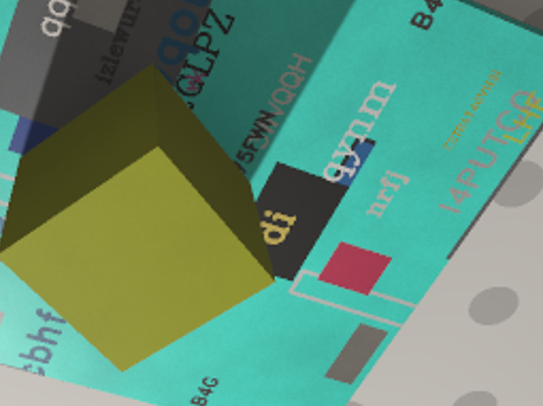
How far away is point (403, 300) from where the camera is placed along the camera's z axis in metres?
0.25

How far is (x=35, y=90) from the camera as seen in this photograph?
19.8 centimetres

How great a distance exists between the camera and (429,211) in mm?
237

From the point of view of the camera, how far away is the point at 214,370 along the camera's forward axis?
0.848 feet

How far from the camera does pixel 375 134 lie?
22.0 cm

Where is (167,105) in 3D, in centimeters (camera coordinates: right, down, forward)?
(-2.5, -2.3, 18.8)

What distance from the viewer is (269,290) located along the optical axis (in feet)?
0.80

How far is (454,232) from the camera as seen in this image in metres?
0.24

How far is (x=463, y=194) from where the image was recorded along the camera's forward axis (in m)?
0.23
